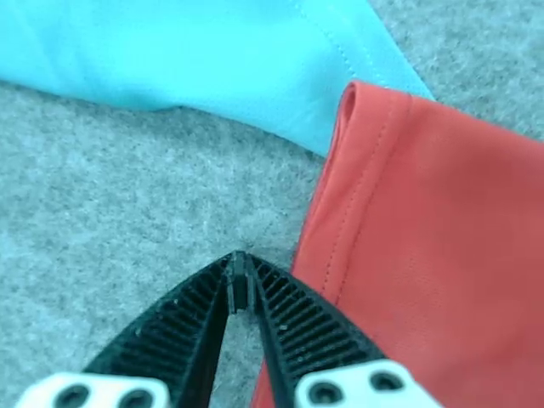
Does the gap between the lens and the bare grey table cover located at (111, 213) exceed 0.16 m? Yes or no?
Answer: no
